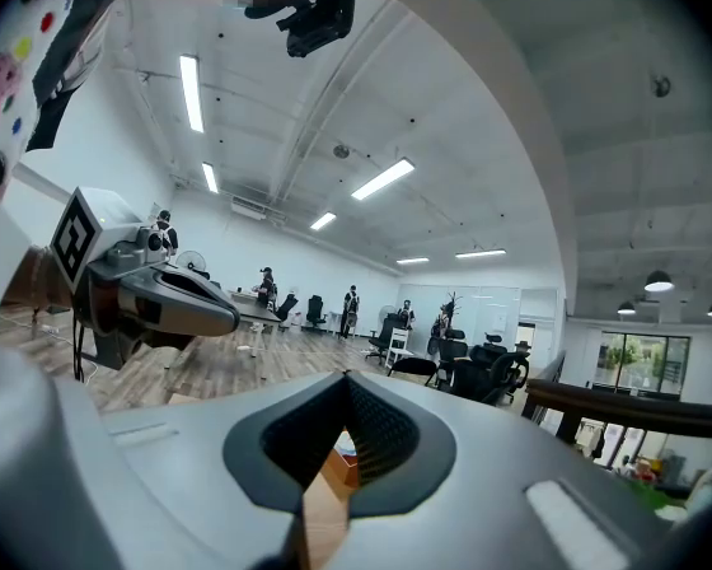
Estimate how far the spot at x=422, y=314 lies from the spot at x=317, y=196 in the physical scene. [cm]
Around 482 centimetres
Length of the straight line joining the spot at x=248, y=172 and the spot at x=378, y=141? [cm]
Around 295 centimetres
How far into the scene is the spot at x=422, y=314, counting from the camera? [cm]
Around 615 centimetres
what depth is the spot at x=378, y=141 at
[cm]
Around 264 centimetres
